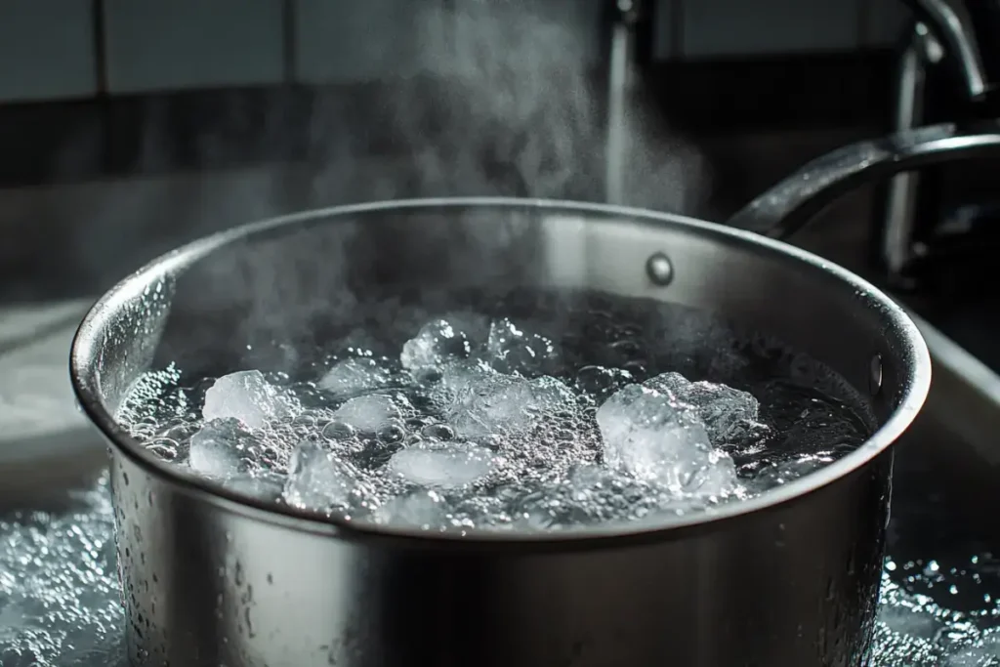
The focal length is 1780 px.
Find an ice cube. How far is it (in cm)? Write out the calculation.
Pixel: (662, 443)
Endpoints: (601, 405), (732, 487)
Size in pixels = √((732 − 601)² + (487 − 405)²) = 155 px
Actual size ≈ 4.7 cm
Distance = focal length × actual size / size in pixels = 1780 × 4.7 / 155 = 54.0 cm
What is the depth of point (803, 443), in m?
0.578
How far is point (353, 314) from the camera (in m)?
0.689
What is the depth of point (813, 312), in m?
0.607
